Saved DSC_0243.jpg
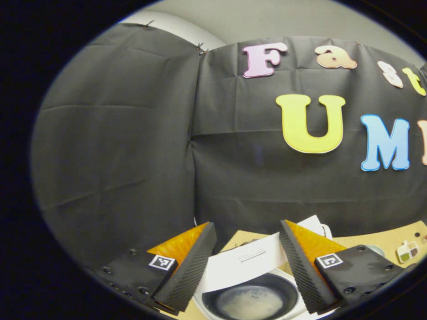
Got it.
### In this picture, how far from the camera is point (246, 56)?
About 77.0 centimeters

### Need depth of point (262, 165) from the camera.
About 71.7 centimeters

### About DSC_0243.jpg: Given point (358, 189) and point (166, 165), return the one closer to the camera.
Point (358, 189)

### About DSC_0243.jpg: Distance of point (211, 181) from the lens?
About 90.8 centimeters

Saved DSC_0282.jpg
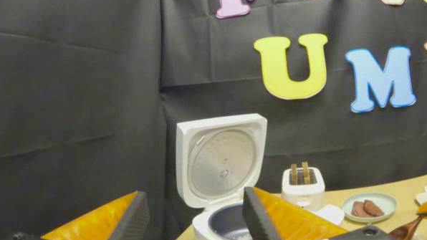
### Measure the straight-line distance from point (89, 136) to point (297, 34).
About 110.7 centimeters

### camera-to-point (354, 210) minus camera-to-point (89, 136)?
About -18.1 centimeters

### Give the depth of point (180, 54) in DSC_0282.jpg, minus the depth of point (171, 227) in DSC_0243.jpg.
45.0 centimeters

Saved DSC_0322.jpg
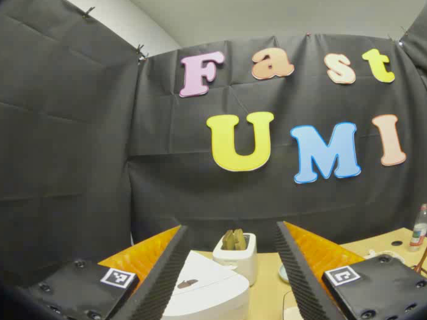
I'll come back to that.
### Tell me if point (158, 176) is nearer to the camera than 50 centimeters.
No

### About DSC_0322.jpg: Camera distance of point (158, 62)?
About 126.8 centimeters

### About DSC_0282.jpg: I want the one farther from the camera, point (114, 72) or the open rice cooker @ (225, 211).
Point (114, 72)

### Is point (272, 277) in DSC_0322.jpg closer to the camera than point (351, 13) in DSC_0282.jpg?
Yes

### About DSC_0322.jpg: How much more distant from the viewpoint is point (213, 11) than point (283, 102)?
About 101.3 centimeters

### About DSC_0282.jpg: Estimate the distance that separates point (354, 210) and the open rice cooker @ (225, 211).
About 49.4 centimeters

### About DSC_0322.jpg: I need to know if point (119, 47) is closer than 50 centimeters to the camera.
No

